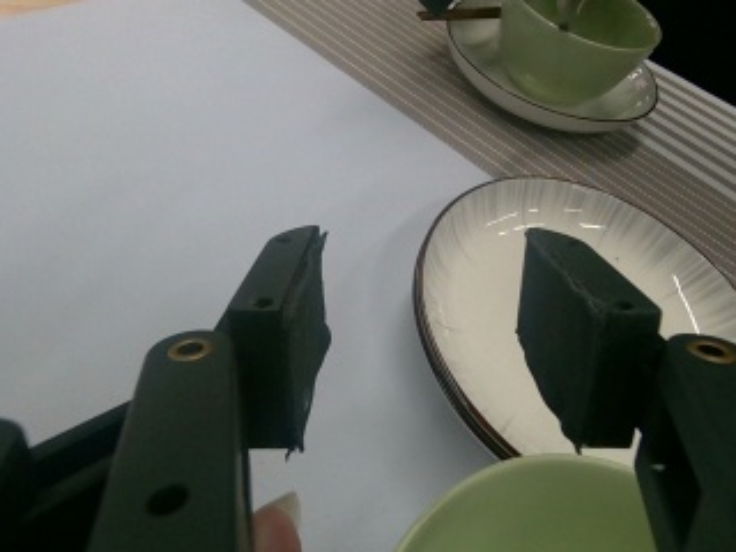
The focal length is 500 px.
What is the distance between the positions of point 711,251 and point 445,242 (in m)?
0.217

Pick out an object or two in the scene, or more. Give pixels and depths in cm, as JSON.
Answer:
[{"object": "small green cup", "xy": [571, 40], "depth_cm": 32.5}, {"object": "white ribbed plate", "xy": [479, 265], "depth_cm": 26.1}, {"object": "green bowl", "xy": [525, 507], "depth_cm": 13.7}]

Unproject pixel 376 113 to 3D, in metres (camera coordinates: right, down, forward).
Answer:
(0.006, -0.114, 0.350)

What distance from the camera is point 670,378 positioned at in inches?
2.68

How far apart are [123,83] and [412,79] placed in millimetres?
204

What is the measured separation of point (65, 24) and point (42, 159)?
13.6 centimetres

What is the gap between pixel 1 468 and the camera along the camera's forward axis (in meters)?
0.055

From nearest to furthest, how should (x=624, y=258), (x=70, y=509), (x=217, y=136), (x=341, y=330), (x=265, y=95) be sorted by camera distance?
(x=70, y=509) → (x=341, y=330) → (x=624, y=258) → (x=217, y=136) → (x=265, y=95)

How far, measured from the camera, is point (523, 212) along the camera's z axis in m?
0.278

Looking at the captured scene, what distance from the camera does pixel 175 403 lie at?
6.4 cm

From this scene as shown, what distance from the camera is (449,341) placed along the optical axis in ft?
0.743

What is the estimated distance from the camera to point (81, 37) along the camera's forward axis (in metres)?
0.337

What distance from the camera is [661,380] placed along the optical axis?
0.070m

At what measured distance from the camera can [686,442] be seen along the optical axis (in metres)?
0.059

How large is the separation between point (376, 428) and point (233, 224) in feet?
0.429

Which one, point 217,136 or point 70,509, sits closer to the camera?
point 70,509

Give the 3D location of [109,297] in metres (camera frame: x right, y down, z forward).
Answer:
(-0.116, 0.010, 0.229)
